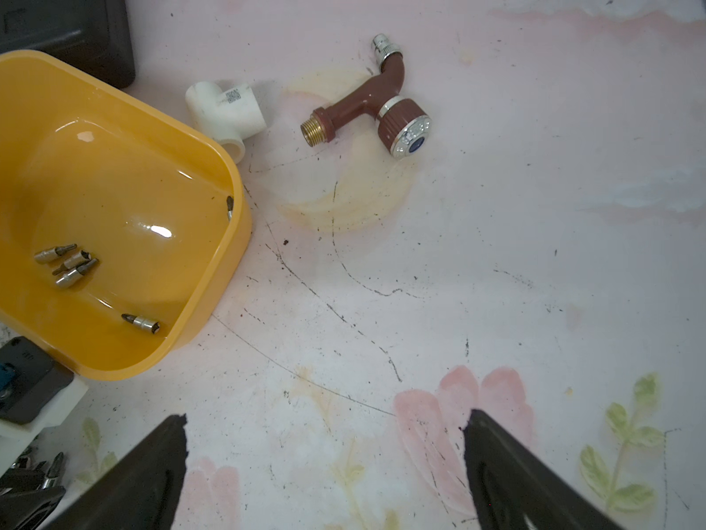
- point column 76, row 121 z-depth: 9.9 in
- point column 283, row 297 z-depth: 9.7 in
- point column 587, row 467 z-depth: 9.4 in
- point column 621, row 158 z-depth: 10.9 in
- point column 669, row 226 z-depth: 10.6 in
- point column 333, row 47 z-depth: 11.2 in
